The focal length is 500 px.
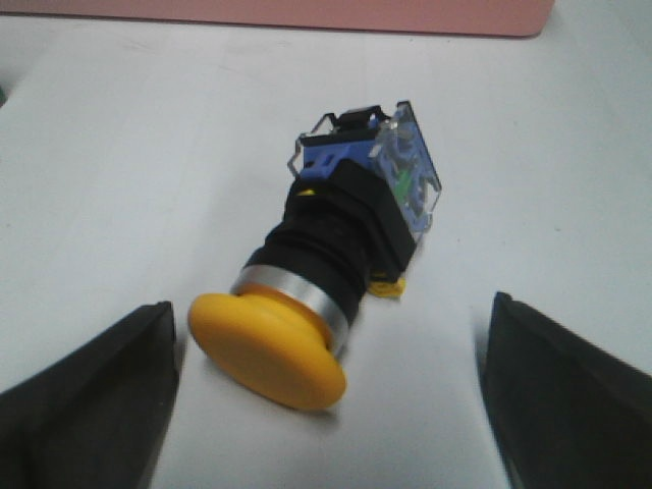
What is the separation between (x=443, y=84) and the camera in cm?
22.2

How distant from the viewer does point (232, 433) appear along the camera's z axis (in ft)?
0.402

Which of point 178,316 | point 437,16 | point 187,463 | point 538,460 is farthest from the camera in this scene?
point 437,16

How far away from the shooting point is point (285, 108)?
0.211m

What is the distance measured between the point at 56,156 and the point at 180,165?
0.156 ft

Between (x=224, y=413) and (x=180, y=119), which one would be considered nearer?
(x=224, y=413)

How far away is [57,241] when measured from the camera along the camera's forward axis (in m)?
0.162

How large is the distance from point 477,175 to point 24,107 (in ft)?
0.609

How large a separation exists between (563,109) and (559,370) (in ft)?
0.506

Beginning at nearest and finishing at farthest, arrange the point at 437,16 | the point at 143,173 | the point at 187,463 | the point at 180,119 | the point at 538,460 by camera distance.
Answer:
the point at 538,460, the point at 187,463, the point at 143,173, the point at 180,119, the point at 437,16

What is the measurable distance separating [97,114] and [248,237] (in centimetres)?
9.5

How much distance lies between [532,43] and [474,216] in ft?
0.416

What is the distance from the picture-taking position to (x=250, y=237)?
163 millimetres

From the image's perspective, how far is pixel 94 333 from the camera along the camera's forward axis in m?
0.141

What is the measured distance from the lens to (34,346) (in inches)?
5.42

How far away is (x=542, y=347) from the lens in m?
0.091

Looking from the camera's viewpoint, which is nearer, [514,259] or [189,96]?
[514,259]

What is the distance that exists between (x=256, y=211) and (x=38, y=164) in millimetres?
86

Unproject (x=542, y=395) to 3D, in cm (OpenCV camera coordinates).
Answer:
(3.9, 3.2, 9.2)

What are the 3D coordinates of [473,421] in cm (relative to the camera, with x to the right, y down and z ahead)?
(3.6, 4.9, 12.4)

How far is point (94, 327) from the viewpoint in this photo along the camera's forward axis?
142 mm

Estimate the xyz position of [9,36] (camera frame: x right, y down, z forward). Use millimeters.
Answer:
(-158, -93, 251)

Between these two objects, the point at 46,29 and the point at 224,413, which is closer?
the point at 224,413
